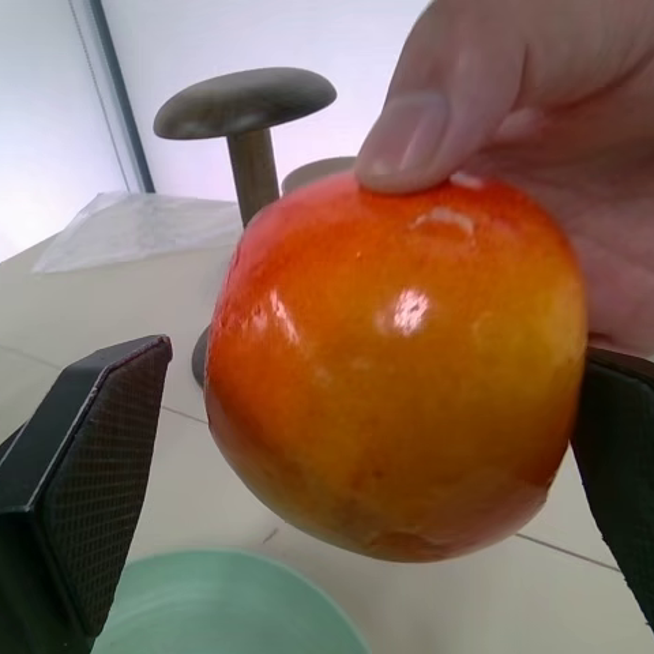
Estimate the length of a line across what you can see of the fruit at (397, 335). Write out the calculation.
Actual span ≈ 6.1 cm
Endpoints: (382, 557), (408, 195)
Span in the image = √((408 − 382)² + (557 − 195)²) = 363 px
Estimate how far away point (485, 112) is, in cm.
8.2
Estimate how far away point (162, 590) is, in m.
0.27
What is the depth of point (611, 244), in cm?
12.2
